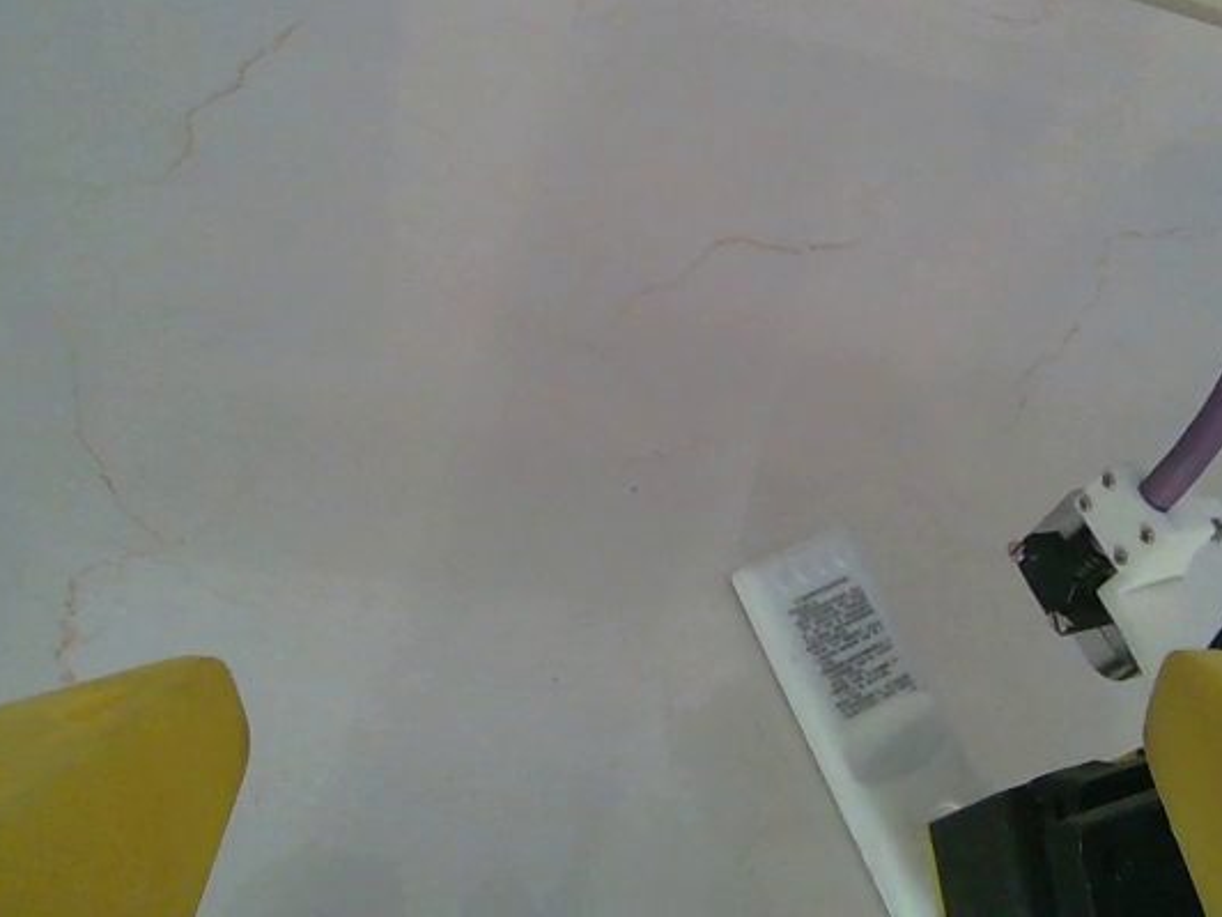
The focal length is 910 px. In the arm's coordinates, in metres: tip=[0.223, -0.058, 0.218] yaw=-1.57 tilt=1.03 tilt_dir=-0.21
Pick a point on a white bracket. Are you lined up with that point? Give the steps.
White bracket: pixel (1138, 559)
Where the gripper would land if lowered vertically: (466, 837)
Gap right in the image ≈ 0.125 m
Gap up in the image ≈ 0.048 m
Image right, in the arm's axes = (cos(yaw), sin(yaw)) = (cos(-1.57), sin(-1.57)) = (0.001, -1.000)
Image up, in the arm's axes = (-sin(yaw), cos(yaw)) = (1.000, 0.001)
Move = gap right × image right + gap up × image up = 0.125 × (0.001, -1.000) + 0.048 × (1.000, 0.001) = (0.048, -0.125) m
New position = tip + move = (0.223, -0.058) + (0.048, -0.125) = (0.271, -0.183) m
Distance to move = √(0.048² + (-0.125)²) = 0.134 m
Lined up (within 0.02 m)? 0.134 ≥ 0.02, so no
